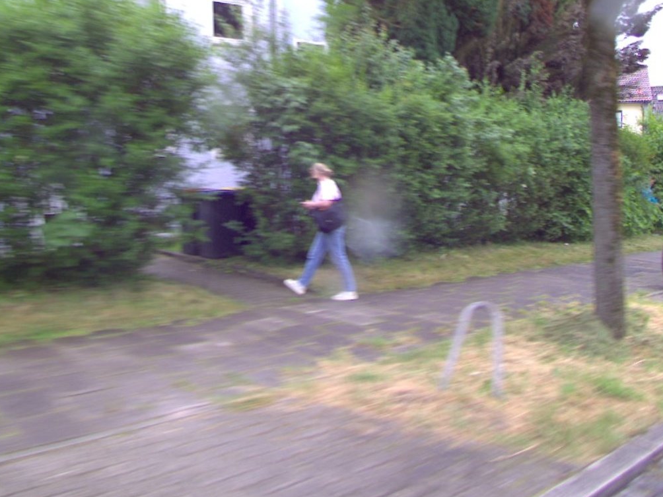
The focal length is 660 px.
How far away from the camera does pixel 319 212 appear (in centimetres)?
773

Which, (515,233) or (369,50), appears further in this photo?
(515,233)

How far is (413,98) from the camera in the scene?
9.89 m

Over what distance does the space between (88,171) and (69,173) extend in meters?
0.18

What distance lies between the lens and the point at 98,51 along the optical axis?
6569 millimetres

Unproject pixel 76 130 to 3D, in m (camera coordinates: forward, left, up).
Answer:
(6.58, 2.66, 1.18)

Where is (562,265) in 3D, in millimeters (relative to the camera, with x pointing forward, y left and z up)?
(11257, -3799, -250)

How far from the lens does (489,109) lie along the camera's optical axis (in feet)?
42.2

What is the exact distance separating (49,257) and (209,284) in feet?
7.08

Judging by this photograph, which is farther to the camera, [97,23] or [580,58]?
[580,58]

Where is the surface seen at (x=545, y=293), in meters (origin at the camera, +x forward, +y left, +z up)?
(8.43, -2.63, -0.52)

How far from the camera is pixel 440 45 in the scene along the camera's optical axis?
475 inches

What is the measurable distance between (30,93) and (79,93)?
53cm

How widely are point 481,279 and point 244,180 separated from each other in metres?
3.76

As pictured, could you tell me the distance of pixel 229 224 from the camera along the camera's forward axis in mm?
9814

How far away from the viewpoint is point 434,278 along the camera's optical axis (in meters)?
9.50

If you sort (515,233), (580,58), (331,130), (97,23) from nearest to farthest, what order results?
(97,23) → (331,130) → (515,233) → (580,58)

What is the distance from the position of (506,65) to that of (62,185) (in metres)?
11.1

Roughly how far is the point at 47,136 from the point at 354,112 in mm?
4216

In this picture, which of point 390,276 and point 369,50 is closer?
point 390,276

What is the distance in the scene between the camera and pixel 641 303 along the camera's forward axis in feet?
25.7

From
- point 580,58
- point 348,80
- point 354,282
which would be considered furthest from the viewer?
point 580,58

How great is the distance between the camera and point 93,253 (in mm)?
6952
